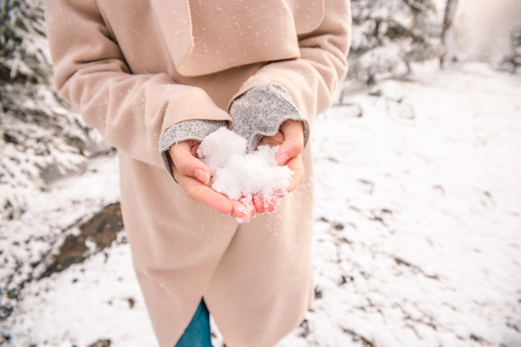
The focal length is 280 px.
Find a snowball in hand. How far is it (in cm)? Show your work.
Pixel: (244, 170)
Edges: (202, 141), (282, 195)
Apparent size = sqrt((282 - 202)**2 + (195 - 141)**2) = 97 px
Actual size ~ 12.5 cm
Distance from the camera = focal length * actual size / apparent size = 280 * 12.5 / 97 = 36.1 cm
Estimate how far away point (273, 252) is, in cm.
47.6
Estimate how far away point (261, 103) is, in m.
0.371
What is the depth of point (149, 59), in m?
0.436
